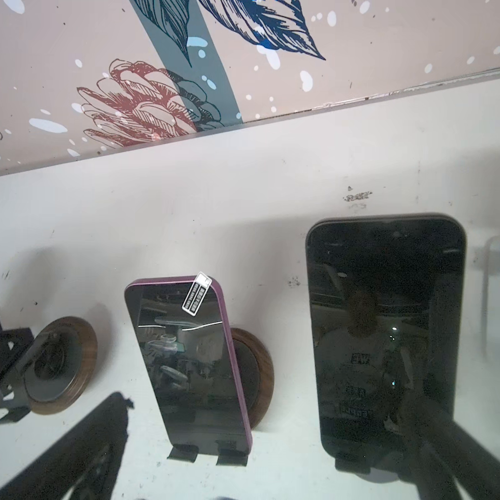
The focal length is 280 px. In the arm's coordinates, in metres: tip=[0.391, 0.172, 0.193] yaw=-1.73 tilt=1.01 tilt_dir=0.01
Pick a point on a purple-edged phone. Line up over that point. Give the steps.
Purple-edged phone: at (186, 344)
Spot straight below the gripper: (319, 413)
Error right in the picture: about -0.078 m
Error up in the picture: about 0.038 m
Picture right, in the arm's axes = (cos(yaw), sin(yaw)) = (cos(-1.73), sin(-1.73)) = (-0.159, -0.987)
Picture up, in the arm's axes = (-sin(yaw), cos(yaw)) = (0.987, -0.159)
Move = error right * picture right + error up * picture up = -0.078 * (-0.159, -0.987) + 0.038 * (0.987, -0.159) = (0.050, 0.071) m
Target = tip + move = (0.391, 0.172) + (0.050, 0.071) = (0.441, 0.243) m
Distance to move = sqrt(0.050^2 + 0.071^2) = 0.087 m
Already lined up (within 0.02 m)? 0.087 >= 0.02, so no
